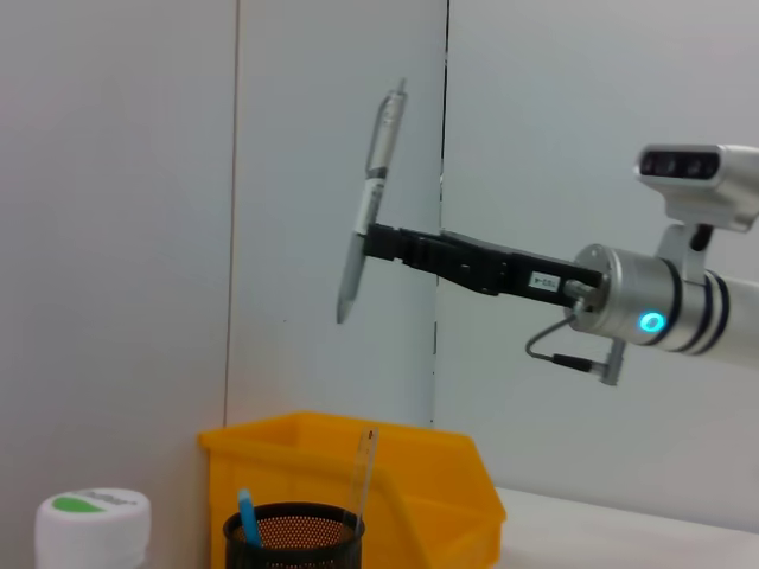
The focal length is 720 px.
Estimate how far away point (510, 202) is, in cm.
92.0
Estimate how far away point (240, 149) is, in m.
0.625
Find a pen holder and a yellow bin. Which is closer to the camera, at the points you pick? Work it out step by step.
Pen holder: pixel (304, 536), depth ≈ 45.7 cm
Yellow bin: pixel (435, 515), depth ≈ 61.3 cm
Depths: 45.7 < 61.3
Closer: pen holder
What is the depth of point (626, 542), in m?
0.726
